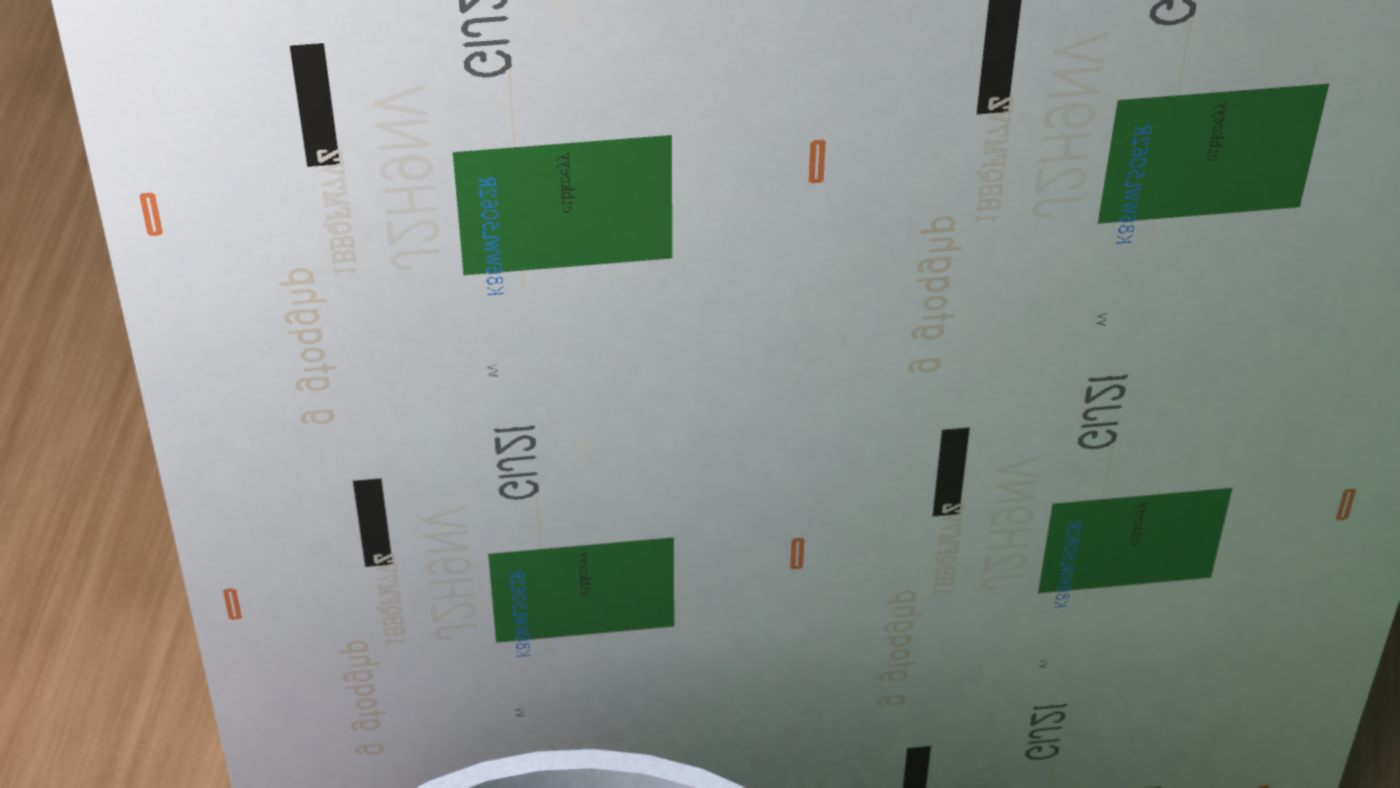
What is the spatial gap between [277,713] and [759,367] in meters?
0.097

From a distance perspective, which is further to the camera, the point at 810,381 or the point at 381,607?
the point at 381,607

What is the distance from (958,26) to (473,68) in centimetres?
5.5

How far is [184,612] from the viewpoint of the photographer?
1.673 feet

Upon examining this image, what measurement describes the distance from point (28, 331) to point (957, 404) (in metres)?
0.236

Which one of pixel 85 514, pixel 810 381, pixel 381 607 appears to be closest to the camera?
pixel 810 381

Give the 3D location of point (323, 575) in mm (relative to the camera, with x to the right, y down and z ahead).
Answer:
(-51, 25, 394)

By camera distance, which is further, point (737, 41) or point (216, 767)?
point (216, 767)

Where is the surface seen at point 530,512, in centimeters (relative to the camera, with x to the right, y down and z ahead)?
(-2.3, 1.6, 38.8)

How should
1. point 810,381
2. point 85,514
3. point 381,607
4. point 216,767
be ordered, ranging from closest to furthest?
point 810,381 < point 381,607 < point 216,767 < point 85,514

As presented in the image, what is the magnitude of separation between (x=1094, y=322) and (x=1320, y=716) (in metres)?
0.110

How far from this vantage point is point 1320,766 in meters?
0.463

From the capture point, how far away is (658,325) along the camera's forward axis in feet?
1.185

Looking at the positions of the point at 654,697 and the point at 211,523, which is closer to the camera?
the point at 211,523

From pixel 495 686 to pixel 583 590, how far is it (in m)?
0.026

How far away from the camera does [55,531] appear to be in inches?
20.52

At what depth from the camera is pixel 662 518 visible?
15.44 inches

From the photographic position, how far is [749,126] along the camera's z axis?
0.336m

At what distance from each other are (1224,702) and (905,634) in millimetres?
58

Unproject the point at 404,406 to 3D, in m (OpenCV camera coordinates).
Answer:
(-0.038, 0.002, 0.368)

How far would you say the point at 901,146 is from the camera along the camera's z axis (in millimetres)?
341

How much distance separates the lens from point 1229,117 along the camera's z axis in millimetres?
344

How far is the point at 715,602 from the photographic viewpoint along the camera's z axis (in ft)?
1.341
